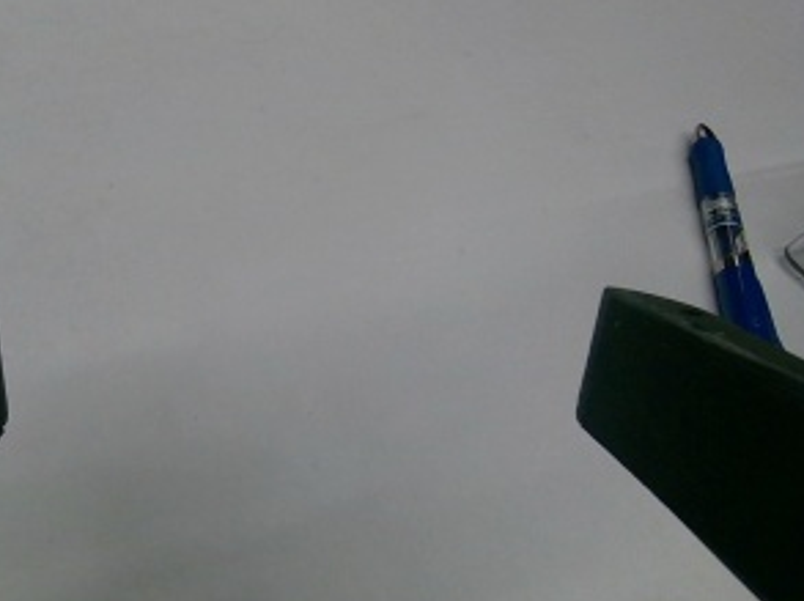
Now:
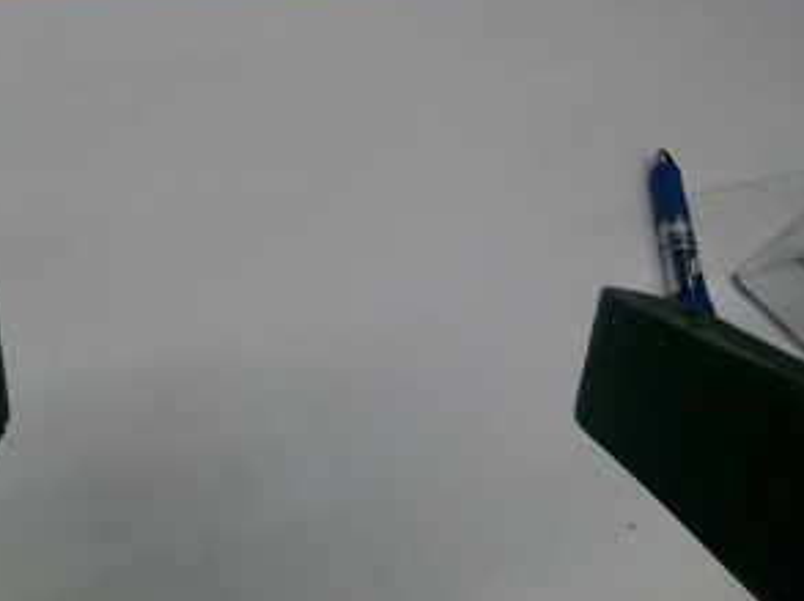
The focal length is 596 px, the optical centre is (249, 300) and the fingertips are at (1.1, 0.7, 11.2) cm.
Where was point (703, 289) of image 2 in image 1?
[750, 267]
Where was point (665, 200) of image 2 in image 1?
[706, 176]
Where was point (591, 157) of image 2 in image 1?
[626, 133]
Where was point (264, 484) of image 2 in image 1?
[283, 477]
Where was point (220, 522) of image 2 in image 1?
[236, 517]
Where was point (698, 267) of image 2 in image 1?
[744, 245]
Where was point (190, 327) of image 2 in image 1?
[211, 308]
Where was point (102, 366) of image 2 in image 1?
[121, 347]
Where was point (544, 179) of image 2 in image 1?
[578, 156]
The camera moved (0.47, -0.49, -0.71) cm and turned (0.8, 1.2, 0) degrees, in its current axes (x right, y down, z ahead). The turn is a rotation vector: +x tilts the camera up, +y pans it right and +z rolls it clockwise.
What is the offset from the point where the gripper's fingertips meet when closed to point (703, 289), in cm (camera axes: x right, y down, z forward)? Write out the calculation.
Same point in image 1: (750, 267)
Lens distortion: small
Without the rotation = (750, 267) rotated by (-0.8, -1.2, 0) degrees = (729, 276)
Shift in x = 729 - 703 = 26 px
Pixels from centre = 729 - 249 = 480 px
Depth = (focal length * move right - pixels from centre * move ahead) / shift = (596 * 0.47 - 480 * (-0.71)) / 26 = (280.12 - (-340.8)) / 26 = 620.92 / 26 = 23.9 cm
Right of the camera: about 18.4 cm
Down from the camera: about -0.4 cm
Offset = (right, down, depth) - fingertips = (18.4, -0.4, 23.9) - (1.1, 0.7, 11.2) = (17.3, -1.1, 12.7) cm
Between the fingers? no
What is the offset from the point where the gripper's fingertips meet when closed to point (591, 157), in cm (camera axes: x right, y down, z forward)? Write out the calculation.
Same point in image 1: (626, 133)
Lens distortion: small, but the point shifts too little to triangulate reliably
Depth by eye: about 28.7 cm
Right of the camera = (x - centre x) * depth / focal length = (591 - 249) * 28.7 / 596 = 16.5 cm
Down from the camera = (y - centre y) * depth / focal length = (157 - 300) * 28.7 / 596 = -6.9 cm
Offset = (right, down, depth) - fingertips = (16.5, -6.9, 28.7) - (1.1, 0.7, 11.2) = (15.4, -7.6, 17.5) cm
Between the fingers? no
